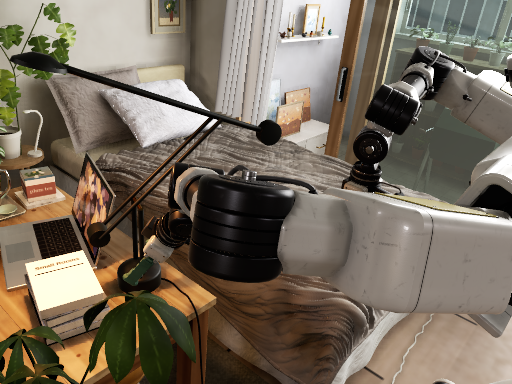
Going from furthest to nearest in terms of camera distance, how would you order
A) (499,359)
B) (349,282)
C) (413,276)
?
1. (499,359)
2. (349,282)
3. (413,276)

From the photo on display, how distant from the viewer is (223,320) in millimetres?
1922

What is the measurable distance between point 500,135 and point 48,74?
2.10 meters

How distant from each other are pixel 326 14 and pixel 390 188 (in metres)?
2.36

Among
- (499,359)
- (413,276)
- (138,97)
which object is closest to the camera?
(413,276)

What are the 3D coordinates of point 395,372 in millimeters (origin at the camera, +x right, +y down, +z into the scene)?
(606, 785, 1918)

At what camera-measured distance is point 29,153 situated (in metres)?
2.37

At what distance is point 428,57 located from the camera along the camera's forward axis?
1038mm

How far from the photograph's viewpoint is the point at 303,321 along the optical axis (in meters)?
1.55

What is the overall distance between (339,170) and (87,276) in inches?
65.20

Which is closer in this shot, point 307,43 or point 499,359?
point 499,359

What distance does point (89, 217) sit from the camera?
125.5cm

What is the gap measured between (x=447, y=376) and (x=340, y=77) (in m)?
1.62

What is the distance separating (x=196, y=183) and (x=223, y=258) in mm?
225

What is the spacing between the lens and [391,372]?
6.286ft

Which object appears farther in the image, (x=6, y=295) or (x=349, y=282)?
(x=6, y=295)

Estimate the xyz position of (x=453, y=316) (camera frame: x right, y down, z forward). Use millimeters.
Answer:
(1021, 644, 2281)

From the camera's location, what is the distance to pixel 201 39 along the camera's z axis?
3.21 meters

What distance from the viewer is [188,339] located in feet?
1.89

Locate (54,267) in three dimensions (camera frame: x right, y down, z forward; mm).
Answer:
(-475, 178, 1040)

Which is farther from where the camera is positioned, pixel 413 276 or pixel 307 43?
pixel 307 43

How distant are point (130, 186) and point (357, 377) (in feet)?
4.33

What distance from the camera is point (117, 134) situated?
8.610 ft
